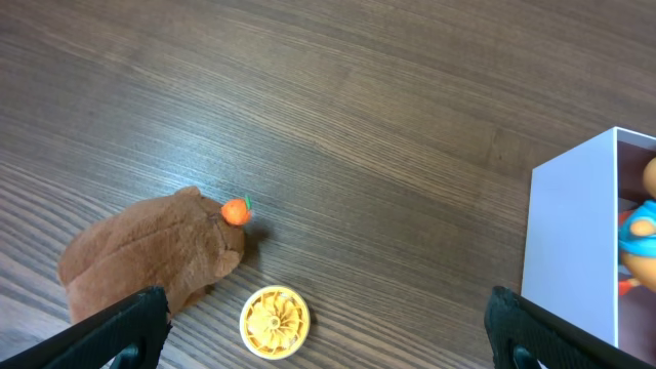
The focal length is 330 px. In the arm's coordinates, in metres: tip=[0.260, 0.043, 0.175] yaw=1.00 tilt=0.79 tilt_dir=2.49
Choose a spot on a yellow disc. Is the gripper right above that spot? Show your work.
Yellow disc: pixel (274, 321)
Going straight down, the gripper lands at: (308, 300)
Error right in the picture ≈ -0.025 m
Error up in the picture ≈ -0.015 m
Picture right, in the arm's axes = (cos(yaw), sin(yaw)) = (cos(1.00), sin(1.00)) = (0.540, 0.841)
Picture up, in the arm's axes = (-sin(yaw), cos(yaw)) = (-0.841, 0.540)
Move = error right * picture right + error up * picture up = -0.025 * (0.540, 0.841) + (-0.015) * (-0.841, 0.540) = (-0.001, -0.029) m
Goal = tip + move = (0.260, 0.043) + (-0.001, -0.029) = (0.259, 0.014) m
Length of the move = sqrt((-0.001)^2 + (-0.029)^2) = 0.029 m
Lined up (within 0.02 m)? 0.029 >= 0.02, so no
